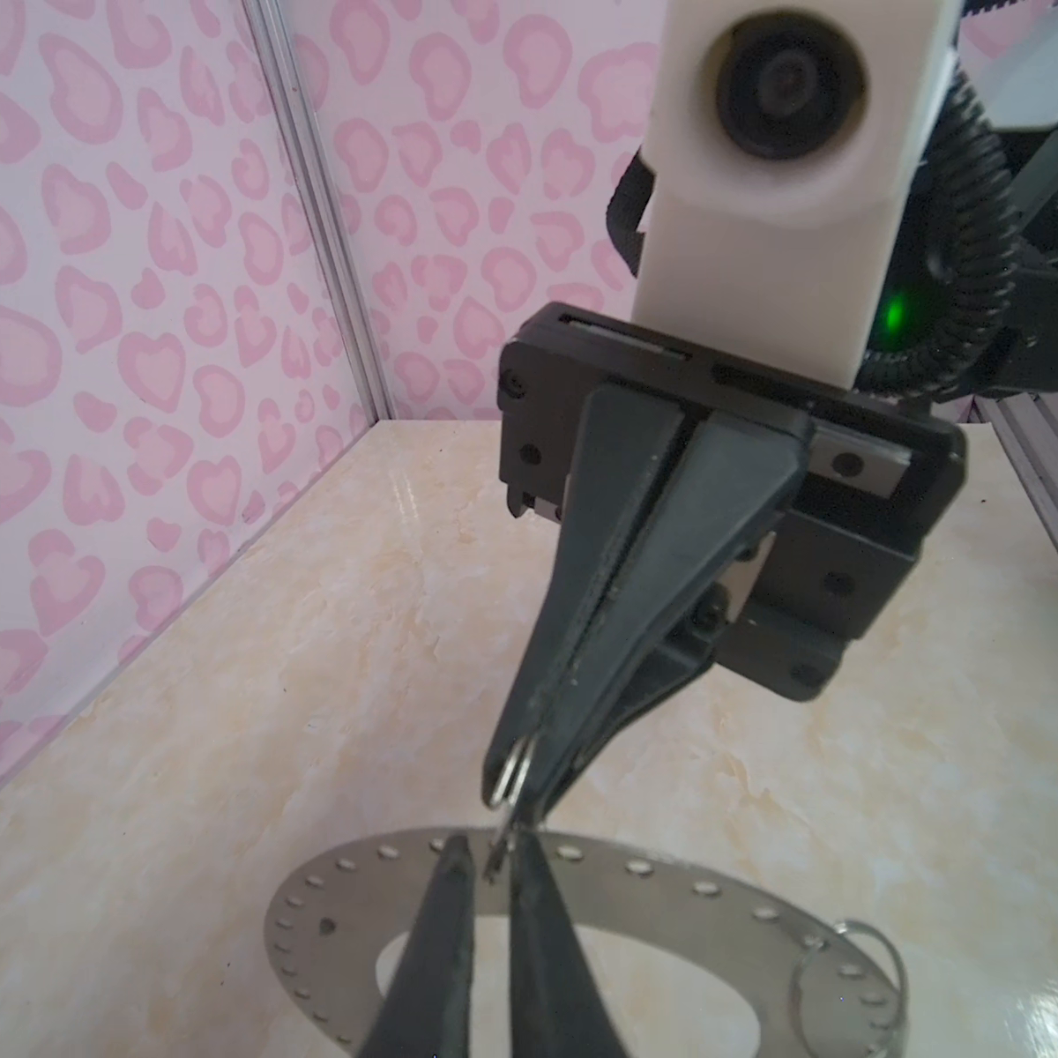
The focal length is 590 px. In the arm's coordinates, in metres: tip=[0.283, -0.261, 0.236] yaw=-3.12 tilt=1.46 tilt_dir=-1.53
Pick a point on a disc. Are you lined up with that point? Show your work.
Disc: pixel (823, 997)
Going straight down, the gripper lands: below the image
Offset right in the image ~ 0.050 m
Offset up in the image ~ -0.009 m (as if seen from straight overhead; perspective puts the point's pixel above the landing spot)
Image right, in the arm's axes = (cos(yaw), sin(yaw)) = (cos(-3.12), sin(-3.12)) = (-1.000, -0.022)
Image up, in the arm's axes = (-sin(yaw), cos(yaw)) = (0.022, -1.000)
Move = offset right * image right + offset up * image up = 0.050 * (-1.000, -0.022) + (-0.009) * (0.022, -1.000) = (-0.050, 0.008) m
New position = tip + move = (0.283, -0.261) + (-0.050, 0.008) = (0.233, -0.253) m
Length of the move = sqrt((-0.050)**2 + 0.008**2) = 0.051 m
Lined up (within 0.02 m)? 0.051 >= 0.02, so no
